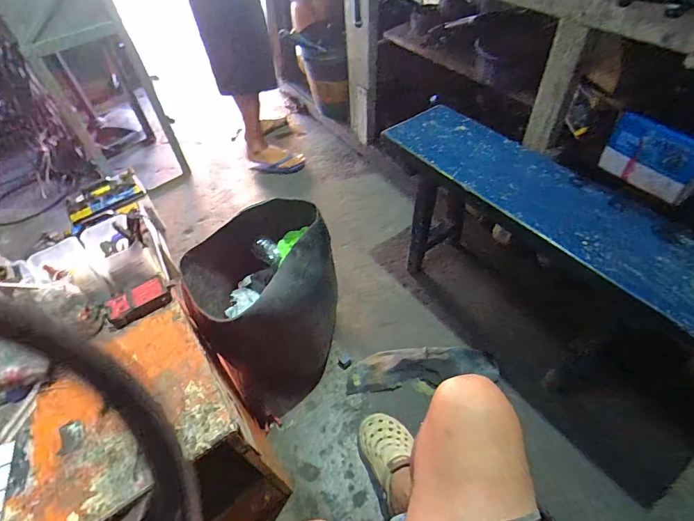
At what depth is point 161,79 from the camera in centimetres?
247.7

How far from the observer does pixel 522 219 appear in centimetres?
84.9

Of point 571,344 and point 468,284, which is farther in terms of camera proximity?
point 468,284

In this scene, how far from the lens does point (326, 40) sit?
1632mm

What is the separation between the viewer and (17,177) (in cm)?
182.4

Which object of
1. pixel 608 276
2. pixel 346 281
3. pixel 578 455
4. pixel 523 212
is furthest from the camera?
pixel 346 281

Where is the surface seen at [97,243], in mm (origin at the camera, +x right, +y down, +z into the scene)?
(-490, -34, 776)

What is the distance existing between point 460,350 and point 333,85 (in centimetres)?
120.9

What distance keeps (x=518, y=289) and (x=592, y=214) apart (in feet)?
1.614

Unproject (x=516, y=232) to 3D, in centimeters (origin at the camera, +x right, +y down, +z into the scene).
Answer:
(38.1, -6.2, 89.0)

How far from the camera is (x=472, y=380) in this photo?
0.534 metres

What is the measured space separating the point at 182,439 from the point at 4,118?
1.658m

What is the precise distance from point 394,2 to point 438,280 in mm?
1047

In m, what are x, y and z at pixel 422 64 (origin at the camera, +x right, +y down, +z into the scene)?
(0.280, -0.729, 1.469)

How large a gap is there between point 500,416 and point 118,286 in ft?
2.353

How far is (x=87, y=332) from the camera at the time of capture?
0.685 m

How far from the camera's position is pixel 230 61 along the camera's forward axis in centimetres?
148.6

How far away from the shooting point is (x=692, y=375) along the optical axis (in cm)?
84.4

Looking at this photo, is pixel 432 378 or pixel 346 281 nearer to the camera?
pixel 432 378

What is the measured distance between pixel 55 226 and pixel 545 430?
196.8 cm

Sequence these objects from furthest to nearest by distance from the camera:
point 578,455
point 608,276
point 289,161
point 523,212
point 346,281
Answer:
point 289,161, point 346,281, point 578,455, point 523,212, point 608,276

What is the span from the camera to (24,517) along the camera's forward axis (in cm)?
53.0
